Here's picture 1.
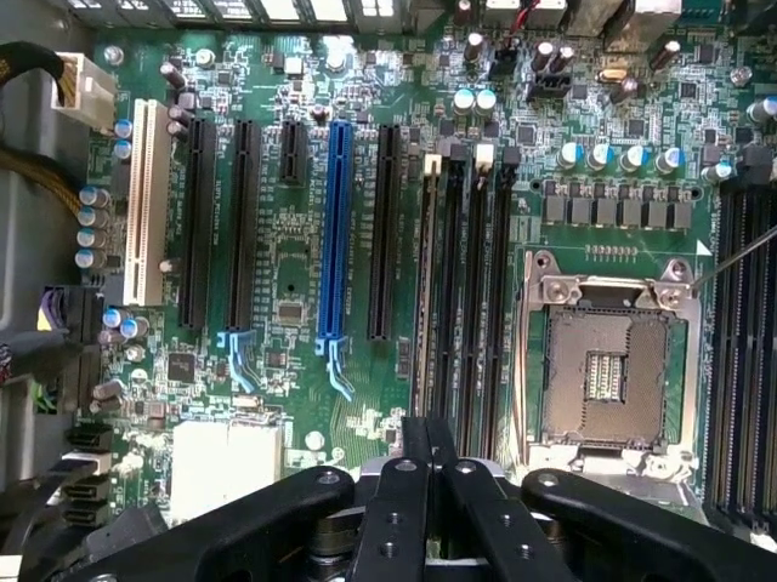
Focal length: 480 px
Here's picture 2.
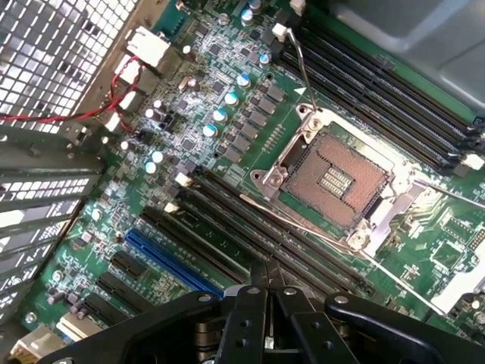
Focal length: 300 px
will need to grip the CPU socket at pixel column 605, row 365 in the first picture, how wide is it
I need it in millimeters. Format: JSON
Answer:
{"value_mm": 48}
